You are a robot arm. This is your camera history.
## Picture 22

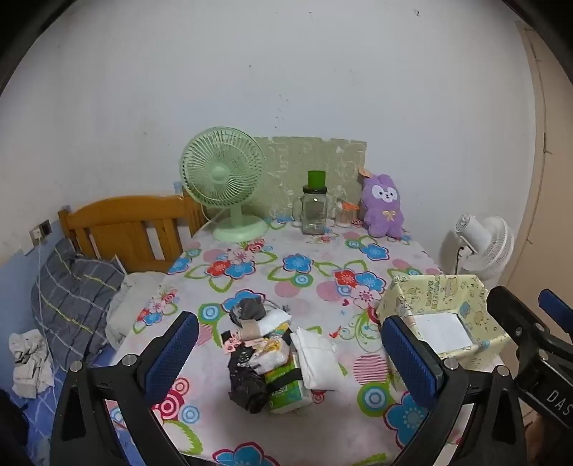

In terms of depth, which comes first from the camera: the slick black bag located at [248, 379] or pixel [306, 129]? the slick black bag located at [248, 379]
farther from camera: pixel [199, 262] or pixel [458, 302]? pixel [199, 262]
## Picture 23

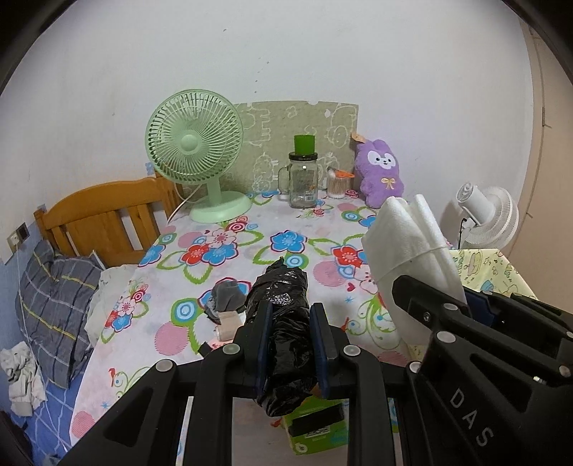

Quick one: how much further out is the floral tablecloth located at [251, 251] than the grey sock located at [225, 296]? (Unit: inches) 6.0 inches
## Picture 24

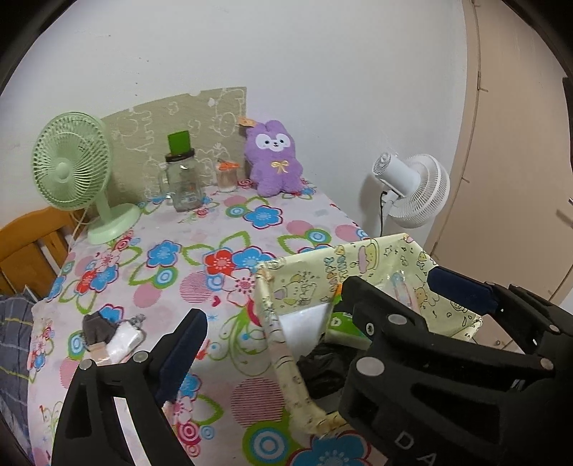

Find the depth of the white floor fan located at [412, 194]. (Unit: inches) 25.5 inches
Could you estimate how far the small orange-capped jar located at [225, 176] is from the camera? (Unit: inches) 20.8 inches
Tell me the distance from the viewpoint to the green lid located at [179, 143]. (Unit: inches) 15.5 inches
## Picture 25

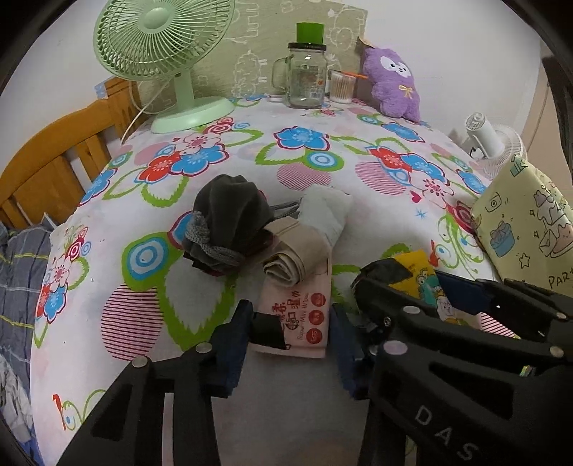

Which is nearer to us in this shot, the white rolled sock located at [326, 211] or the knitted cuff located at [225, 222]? the knitted cuff
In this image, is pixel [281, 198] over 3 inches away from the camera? yes
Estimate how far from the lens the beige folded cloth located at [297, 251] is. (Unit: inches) 4.4 inches
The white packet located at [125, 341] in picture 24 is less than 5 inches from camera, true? no
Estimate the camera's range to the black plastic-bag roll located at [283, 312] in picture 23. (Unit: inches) 4.7 inches
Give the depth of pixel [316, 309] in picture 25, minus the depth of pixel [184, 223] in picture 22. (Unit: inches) -26.1 inches
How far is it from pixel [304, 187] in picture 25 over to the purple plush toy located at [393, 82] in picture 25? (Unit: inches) 16.1 inches
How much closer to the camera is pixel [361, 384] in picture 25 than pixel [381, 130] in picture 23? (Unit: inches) 20.2 inches
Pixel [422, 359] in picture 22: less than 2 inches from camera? no
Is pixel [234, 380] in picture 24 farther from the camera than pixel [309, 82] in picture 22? no
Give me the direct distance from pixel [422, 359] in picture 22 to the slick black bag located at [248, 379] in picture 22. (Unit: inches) 8.9 inches
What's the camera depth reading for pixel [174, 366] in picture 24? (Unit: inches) 2.9 inches
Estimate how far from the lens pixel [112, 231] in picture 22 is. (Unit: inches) 29.8 inches
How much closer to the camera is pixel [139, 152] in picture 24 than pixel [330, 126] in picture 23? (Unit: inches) 4.4 inches
